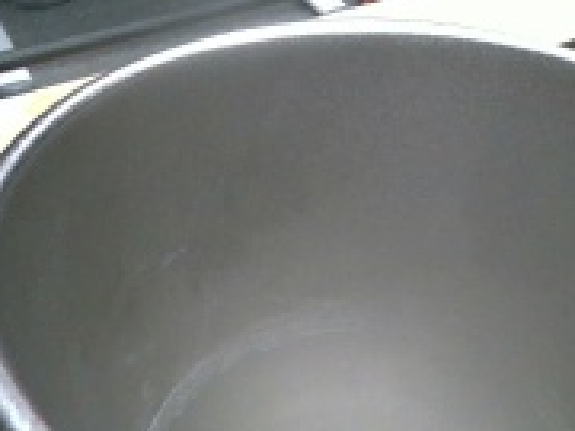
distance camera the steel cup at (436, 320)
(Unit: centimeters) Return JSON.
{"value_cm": 11.5}
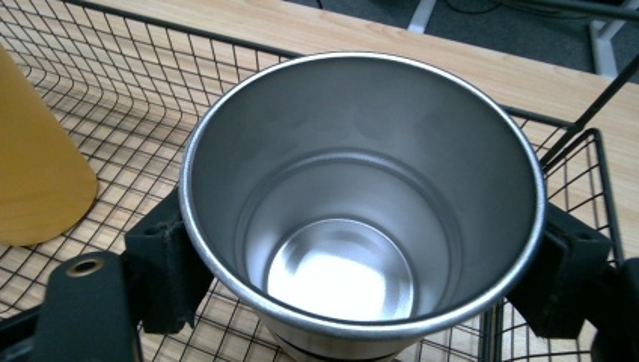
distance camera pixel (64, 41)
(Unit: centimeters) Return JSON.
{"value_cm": 27.4}
